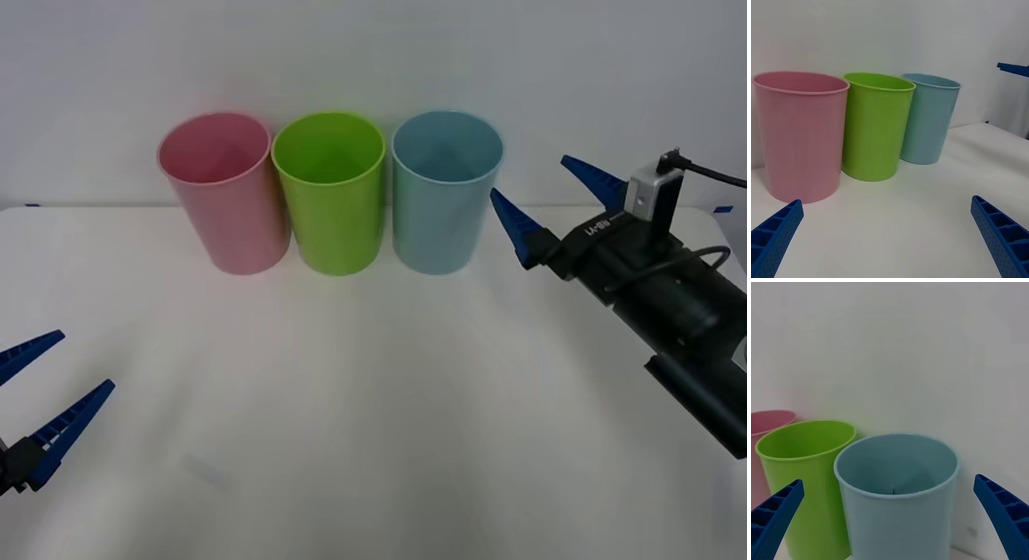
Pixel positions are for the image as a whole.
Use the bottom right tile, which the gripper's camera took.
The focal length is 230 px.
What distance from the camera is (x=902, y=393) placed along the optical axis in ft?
1.25

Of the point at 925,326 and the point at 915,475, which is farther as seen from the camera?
the point at 915,475

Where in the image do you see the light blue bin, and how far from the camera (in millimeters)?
(901, 522), 246 millimeters

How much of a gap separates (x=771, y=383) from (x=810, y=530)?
37.1 cm

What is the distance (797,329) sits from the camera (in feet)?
1.50

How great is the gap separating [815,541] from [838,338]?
13.97 inches

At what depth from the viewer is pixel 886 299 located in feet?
1.15

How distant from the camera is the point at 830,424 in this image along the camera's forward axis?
0.46 m

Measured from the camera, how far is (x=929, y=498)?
0.24m

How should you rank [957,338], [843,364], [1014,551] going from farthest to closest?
[843,364]
[957,338]
[1014,551]

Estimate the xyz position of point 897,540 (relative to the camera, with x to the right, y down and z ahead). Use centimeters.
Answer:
(0.8, 13.6, 25.8)

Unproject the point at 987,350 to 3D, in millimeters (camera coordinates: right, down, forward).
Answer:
(128, -93, 298)

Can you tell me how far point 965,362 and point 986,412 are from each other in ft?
0.25

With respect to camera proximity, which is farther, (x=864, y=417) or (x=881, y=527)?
(x=864, y=417)

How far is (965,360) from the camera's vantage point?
316mm

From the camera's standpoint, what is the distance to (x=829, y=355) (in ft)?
1.43

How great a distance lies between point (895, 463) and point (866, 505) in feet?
0.49

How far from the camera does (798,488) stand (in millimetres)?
133
